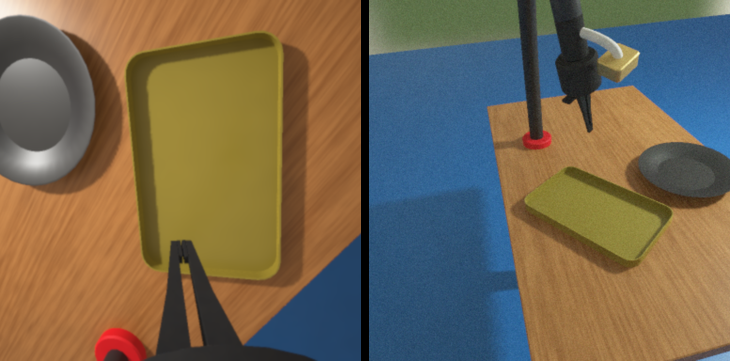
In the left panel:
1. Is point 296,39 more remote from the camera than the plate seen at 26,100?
Nope
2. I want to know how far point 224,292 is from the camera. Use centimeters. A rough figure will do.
38 centimeters
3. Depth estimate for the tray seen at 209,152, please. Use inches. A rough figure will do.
14 inches
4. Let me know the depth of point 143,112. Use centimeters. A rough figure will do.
35 centimeters
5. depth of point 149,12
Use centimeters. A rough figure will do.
33 centimeters
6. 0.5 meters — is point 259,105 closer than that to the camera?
Yep
